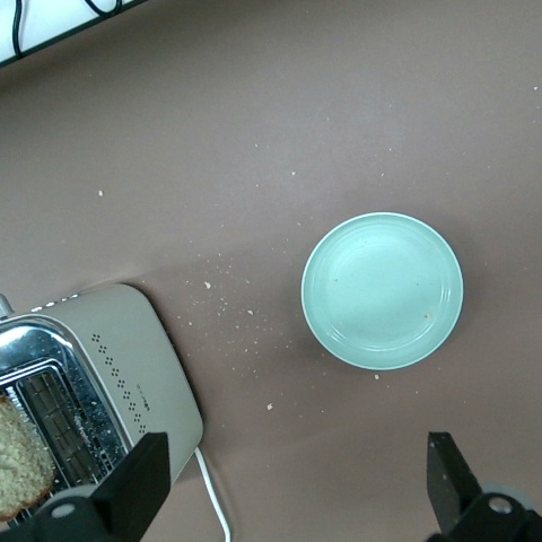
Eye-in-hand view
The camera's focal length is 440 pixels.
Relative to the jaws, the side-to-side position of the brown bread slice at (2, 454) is 29.4 cm to the left.
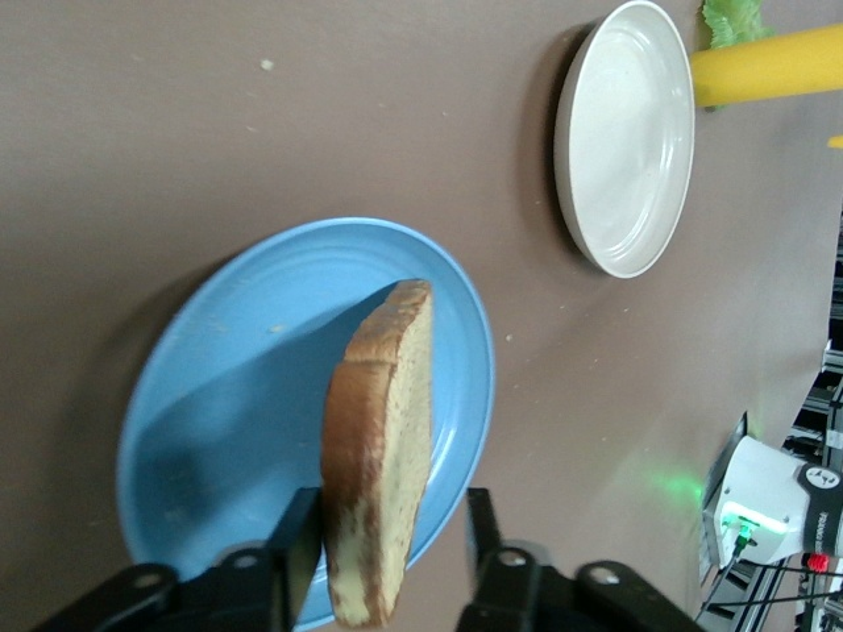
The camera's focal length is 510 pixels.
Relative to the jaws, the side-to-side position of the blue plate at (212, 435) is 8.1 cm to the left.
